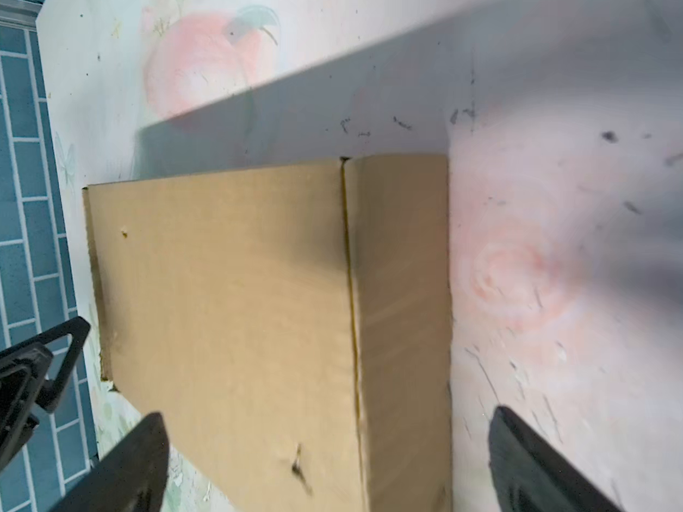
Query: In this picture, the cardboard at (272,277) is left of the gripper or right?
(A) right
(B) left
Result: (B)
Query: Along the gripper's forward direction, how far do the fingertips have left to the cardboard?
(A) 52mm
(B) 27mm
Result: (A)
